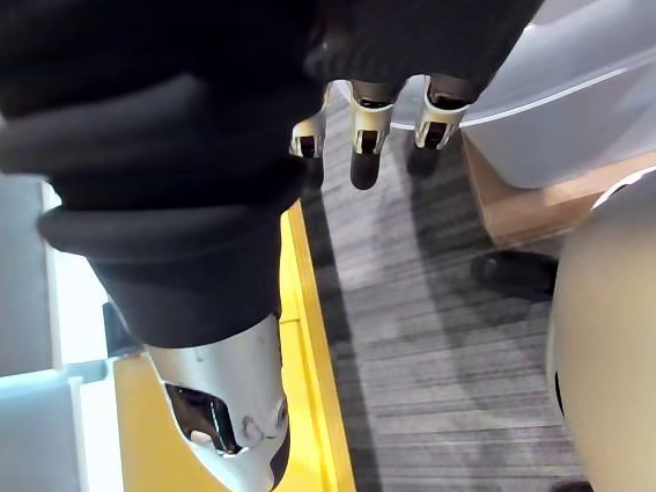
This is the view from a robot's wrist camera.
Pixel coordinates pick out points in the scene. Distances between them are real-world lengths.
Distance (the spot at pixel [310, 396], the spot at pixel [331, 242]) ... 33.6 centimeters
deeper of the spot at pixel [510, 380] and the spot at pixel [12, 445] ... the spot at pixel [12, 445]
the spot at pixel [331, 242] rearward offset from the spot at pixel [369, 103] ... 57.5 centimeters
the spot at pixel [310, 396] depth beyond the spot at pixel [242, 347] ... 41.1 centimeters
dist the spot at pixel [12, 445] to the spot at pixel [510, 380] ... 108.0 centimeters
